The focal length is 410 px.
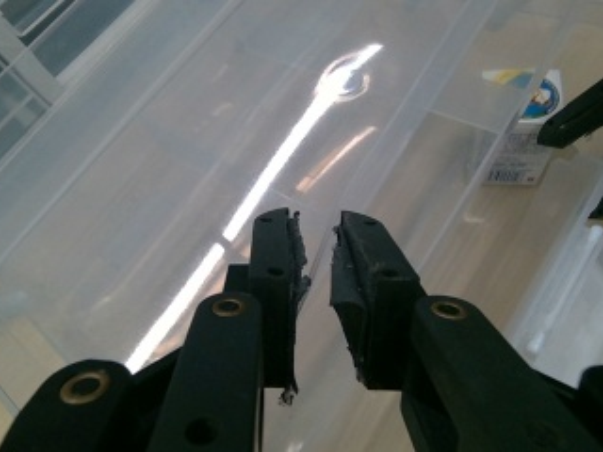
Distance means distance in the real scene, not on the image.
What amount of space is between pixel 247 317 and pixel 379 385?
34 millimetres

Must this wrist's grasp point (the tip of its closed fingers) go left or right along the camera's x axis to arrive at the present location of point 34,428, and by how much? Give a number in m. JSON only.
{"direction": "left", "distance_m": 0.037}

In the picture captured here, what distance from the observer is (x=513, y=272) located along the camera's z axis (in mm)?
273

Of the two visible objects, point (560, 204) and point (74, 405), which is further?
point (560, 204)

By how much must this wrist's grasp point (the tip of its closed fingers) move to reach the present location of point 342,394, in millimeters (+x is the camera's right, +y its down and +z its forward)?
(21, 98, 144)

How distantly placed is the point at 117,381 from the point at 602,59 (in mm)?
413

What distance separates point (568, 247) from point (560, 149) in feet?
0.402

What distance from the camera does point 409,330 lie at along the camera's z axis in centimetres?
8.1

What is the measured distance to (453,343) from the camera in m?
0.065

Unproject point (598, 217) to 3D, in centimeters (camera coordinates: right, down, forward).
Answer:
(13.9, -0.4, 19.7)

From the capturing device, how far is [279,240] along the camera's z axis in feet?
0.301

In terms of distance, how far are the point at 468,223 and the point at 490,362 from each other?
0.252m

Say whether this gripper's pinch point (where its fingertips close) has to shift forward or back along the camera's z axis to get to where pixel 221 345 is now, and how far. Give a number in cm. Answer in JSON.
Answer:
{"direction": "back", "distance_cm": 5.1}

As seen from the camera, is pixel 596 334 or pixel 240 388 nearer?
pixel 240 388

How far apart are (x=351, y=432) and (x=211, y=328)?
0.217 metres

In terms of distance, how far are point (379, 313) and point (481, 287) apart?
0.219 m

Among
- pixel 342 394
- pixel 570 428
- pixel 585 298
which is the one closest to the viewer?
pixel 570 428

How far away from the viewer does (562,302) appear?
0.550 feet

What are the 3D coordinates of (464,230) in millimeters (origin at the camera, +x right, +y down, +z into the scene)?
(114, 3, 293)

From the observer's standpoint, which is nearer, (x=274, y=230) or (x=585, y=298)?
(x=274, y=230)

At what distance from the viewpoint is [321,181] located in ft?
0.898

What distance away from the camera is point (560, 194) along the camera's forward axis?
0.907ft

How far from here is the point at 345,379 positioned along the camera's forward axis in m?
0.258

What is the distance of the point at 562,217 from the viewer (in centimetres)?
27.2

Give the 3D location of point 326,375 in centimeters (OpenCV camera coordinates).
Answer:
(1.6, 9.4, 25.8)

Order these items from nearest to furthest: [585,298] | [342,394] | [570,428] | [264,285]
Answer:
[570,428] < [264,285] < [585,298] < [342,394]

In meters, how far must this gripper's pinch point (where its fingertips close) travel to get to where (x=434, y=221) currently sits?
0.180
